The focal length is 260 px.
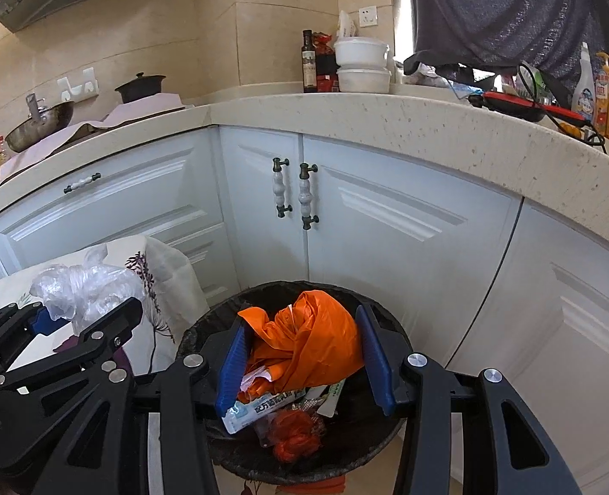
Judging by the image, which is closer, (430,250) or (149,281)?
(430,250)

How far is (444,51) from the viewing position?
21.15 inches

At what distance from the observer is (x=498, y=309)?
235 mm

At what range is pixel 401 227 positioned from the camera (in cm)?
32.1

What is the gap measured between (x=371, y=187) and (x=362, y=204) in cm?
3.3

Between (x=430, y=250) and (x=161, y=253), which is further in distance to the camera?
(x=161, y=253)

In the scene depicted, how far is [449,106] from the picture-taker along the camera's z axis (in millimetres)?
177

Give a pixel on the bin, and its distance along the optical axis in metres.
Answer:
(373,435), 0.214 metres

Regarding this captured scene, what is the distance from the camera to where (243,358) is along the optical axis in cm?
9.0

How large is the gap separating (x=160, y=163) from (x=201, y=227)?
9.82 inches

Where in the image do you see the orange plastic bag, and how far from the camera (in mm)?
[306,339], 92 mm

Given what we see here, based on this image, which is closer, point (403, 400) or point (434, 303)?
point (403, 400)

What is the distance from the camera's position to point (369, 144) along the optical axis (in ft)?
0.902

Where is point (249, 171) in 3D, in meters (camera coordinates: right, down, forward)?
(-0.134, -0.183, 0.613)

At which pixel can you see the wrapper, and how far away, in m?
[259,409], 0.298 m

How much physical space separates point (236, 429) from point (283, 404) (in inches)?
3.05

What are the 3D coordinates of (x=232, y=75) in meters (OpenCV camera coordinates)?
(-0.244, -0.573, 0.723)

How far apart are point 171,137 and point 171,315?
475 millimetres

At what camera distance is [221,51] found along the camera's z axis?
0.719 m

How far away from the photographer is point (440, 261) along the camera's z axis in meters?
0.287
